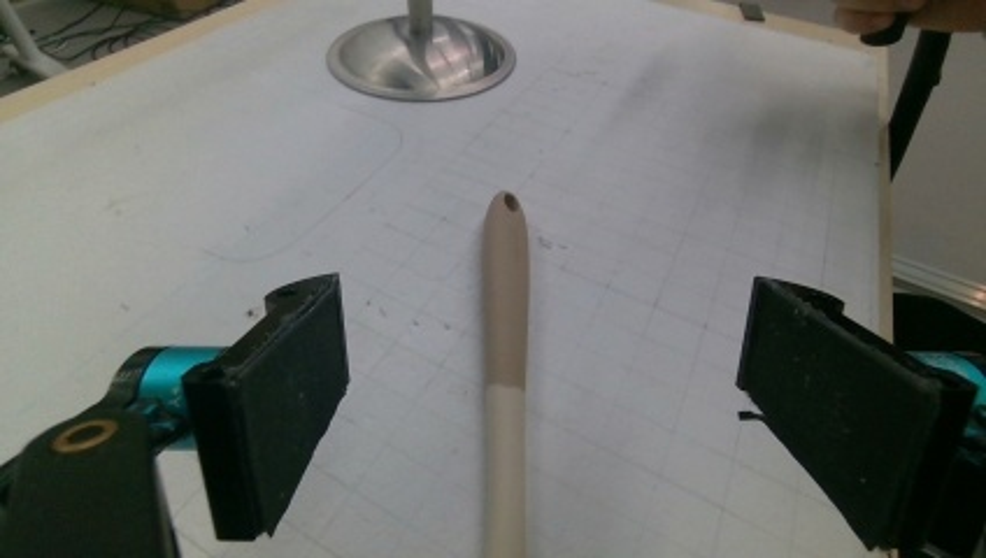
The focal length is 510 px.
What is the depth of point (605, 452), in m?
0.194
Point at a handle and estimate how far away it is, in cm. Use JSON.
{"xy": [505, 229], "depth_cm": 25.4}
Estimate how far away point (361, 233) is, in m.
0.266
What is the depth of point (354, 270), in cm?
24.9
